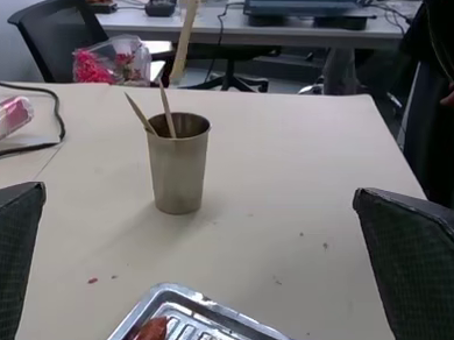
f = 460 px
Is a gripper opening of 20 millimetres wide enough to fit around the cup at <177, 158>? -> no
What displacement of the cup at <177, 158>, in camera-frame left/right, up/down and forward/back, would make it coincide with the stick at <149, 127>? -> left by 25 millimetres / up by 29 millimetres / forward by 7 millimetres
